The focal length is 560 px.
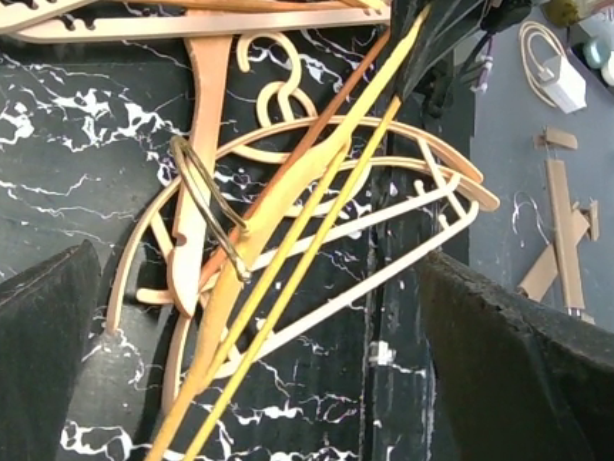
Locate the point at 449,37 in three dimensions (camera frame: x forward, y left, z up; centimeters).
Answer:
(34.4, -8.7, 11.9)

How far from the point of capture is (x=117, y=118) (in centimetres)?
39.8

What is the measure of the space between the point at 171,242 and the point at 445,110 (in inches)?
15.17

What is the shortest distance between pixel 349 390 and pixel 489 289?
1.262 feet

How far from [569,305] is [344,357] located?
353mm

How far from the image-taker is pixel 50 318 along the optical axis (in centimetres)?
11.5

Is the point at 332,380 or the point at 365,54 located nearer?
the point at 332,380

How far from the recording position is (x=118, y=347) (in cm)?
37.0

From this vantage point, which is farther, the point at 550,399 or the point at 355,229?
the point at 355,229

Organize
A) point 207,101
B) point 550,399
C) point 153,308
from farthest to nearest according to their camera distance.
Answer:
point 207,101, point 153,308, point 550,399

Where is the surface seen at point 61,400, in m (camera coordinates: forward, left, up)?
(0.124, 0.055, -0.038)

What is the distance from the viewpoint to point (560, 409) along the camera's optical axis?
0.082 metres

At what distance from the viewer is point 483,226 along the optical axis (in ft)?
2.113

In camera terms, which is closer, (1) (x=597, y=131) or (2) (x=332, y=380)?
(2) (x=332, y=380)

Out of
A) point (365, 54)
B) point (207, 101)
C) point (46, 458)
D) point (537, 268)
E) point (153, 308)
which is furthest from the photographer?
point (537, 268)

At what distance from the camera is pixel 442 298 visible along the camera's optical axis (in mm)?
133

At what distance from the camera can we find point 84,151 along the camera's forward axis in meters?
0.379

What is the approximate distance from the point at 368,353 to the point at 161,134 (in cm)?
26.6

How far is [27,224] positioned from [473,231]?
0.461 m

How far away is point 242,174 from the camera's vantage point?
1.500 feet

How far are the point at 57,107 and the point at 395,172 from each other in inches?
12.94

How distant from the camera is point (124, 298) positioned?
378 millimetres

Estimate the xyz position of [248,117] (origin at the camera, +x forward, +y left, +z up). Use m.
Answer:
(0.472, 0.050, 0.097)
